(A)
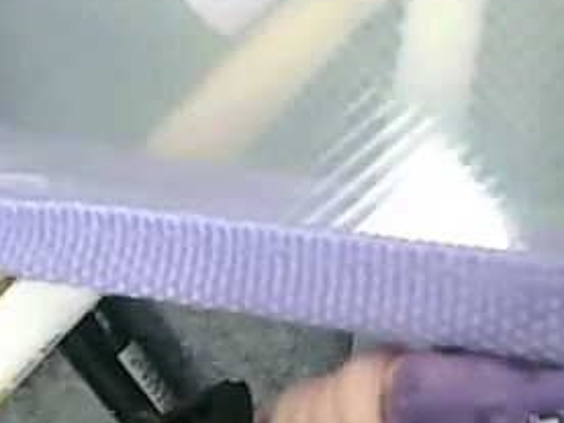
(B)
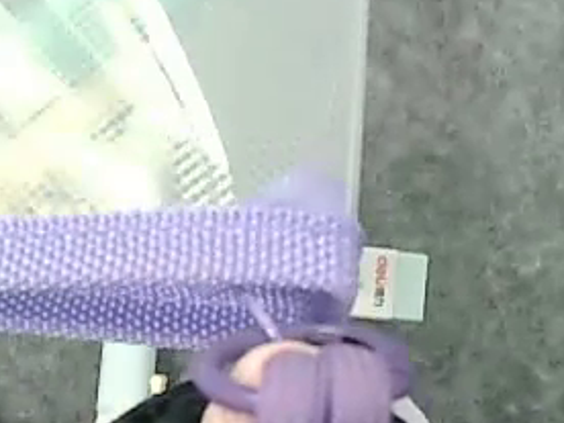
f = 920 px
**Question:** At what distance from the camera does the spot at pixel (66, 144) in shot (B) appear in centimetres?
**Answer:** 20

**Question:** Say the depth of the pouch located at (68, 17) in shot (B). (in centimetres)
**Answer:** 20

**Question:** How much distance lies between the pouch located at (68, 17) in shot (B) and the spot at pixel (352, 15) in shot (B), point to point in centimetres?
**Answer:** 6

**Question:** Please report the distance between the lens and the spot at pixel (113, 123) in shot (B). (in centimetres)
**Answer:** 20

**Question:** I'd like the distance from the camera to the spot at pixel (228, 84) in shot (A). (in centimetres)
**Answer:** 14

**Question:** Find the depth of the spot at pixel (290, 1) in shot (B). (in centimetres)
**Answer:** 21

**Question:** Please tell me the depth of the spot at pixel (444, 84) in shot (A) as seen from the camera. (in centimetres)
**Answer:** 14

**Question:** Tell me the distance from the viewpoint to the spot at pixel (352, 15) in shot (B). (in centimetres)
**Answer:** 21

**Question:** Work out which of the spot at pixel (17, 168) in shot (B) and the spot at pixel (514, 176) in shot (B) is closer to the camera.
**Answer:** spot at pixel (17, 168) in shot (B)

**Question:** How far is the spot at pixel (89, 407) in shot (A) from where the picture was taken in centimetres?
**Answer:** 15

